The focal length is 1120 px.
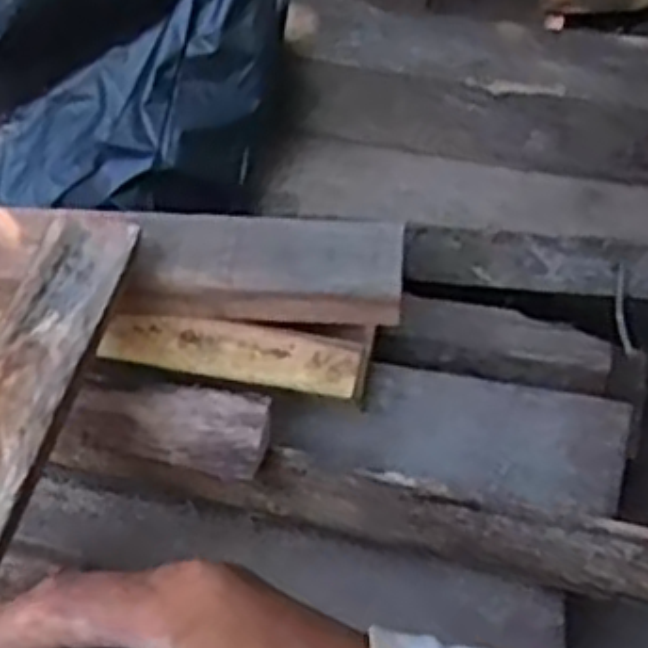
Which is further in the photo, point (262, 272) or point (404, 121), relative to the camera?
point (404, 121)

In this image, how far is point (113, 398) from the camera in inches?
28.88

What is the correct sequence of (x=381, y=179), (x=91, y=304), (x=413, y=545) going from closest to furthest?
(x=91, y=304), (x=413, y=545), (x=381, y=179)

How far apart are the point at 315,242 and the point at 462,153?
19.1 cm

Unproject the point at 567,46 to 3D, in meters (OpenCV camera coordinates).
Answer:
(0.230, -0.262, 1.108)

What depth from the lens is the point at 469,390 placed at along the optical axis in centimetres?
81.0

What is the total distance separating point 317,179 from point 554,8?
56.7 cm

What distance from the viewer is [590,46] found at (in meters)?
1.10

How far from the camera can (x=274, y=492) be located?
75.1 centimetres

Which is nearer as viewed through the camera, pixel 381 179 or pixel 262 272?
pixel 262 272

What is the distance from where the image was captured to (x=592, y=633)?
3.183 feet

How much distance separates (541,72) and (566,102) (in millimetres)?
33

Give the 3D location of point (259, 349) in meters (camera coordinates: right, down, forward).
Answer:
(-0.045, 0.018, 0.766)

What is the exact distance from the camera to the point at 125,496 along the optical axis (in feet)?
2.70

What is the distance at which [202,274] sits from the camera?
2.485ft

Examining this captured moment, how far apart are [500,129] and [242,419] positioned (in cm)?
32.3

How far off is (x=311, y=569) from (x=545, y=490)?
0.17 m

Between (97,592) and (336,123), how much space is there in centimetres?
62.6

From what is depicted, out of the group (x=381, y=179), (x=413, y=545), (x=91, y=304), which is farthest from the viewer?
(x=381, y=179)

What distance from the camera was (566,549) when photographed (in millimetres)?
709

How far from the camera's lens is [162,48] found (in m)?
0.79

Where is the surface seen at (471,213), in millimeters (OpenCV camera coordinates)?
(110, -82, 859)
